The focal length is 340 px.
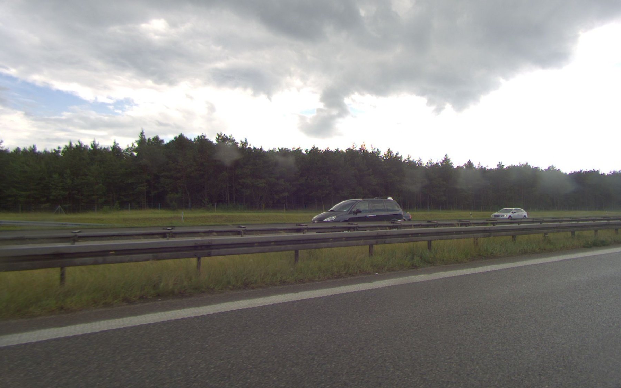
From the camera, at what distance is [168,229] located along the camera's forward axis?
860 cm

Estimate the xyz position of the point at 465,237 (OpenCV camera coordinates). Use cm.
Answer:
(441, 118, 973)

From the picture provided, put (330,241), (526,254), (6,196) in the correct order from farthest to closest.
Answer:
(6,196) → (526,254) → (330,241)

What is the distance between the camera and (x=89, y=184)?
45264mm

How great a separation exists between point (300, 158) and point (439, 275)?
2075 inches

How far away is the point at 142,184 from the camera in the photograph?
162 feet

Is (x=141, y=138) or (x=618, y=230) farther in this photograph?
(x=141, y=138)

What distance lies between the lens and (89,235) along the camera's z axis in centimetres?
812

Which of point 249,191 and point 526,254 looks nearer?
point 526,254

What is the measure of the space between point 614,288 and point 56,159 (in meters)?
64.4

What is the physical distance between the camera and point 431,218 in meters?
13.8

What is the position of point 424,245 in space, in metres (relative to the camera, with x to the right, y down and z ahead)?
(2.95, 1.28, 8.87)

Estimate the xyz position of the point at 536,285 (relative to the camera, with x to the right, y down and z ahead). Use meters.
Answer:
(3.92, 1.54, 5.97)

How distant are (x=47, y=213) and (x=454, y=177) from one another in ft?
247

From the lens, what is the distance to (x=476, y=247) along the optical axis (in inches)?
365

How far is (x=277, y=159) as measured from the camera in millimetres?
57985

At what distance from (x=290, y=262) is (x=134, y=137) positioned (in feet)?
182

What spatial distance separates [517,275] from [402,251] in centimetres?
245

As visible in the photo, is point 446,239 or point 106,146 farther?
point 106,146

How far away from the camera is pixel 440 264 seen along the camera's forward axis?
782cm

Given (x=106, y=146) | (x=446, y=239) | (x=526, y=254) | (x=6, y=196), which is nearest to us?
(x=446, y=239)

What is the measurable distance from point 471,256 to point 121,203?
54.3m

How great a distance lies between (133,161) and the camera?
168 ft
